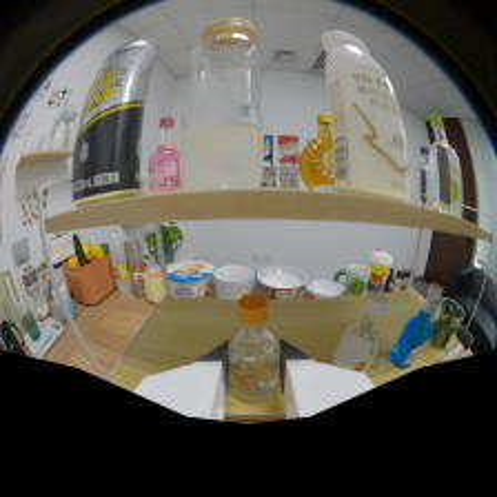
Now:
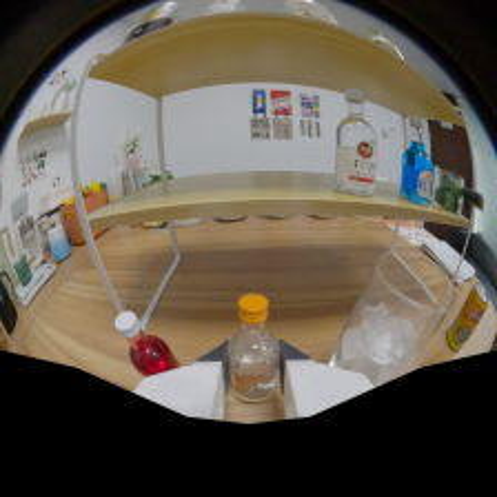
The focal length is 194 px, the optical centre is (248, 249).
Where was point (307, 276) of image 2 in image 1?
hidden
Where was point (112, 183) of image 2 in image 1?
[114, 249]
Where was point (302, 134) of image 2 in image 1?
hidden
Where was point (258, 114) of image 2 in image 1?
[265, 162]
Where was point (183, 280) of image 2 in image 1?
hidden
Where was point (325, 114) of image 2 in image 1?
hidden
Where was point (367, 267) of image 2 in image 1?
hidden
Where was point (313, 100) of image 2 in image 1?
hidden
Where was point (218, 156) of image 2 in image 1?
hidden
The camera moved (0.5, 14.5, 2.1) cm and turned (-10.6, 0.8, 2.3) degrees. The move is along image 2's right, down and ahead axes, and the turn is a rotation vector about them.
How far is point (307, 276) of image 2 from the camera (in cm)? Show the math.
Same point in image 1: hidden, so can't triangulate
Estimated depth ≈ 30.8 cm
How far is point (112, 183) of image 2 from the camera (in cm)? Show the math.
Same point in image 1: (114, 249)
Lens distortion: too large to triangulate
Estimated depth ≈ 49.8 cm
